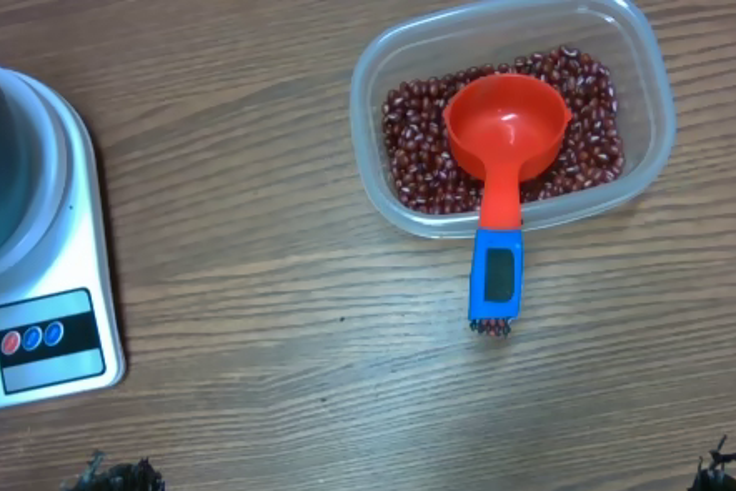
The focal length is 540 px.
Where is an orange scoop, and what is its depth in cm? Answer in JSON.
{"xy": [507, 114], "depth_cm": 31.6}
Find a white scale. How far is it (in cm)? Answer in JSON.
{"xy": [7, 335], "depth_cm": 33.3}
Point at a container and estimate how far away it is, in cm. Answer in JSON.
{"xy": [485, 32], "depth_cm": 29.1}
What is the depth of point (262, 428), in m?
0.34
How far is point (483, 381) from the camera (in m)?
0.33
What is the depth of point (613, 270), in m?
0.33
